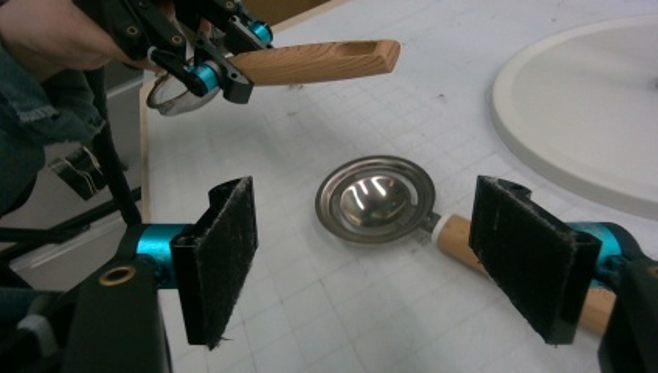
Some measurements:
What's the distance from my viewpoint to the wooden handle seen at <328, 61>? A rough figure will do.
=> Close to 17 cm.
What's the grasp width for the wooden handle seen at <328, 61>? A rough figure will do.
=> 2 cm wide.
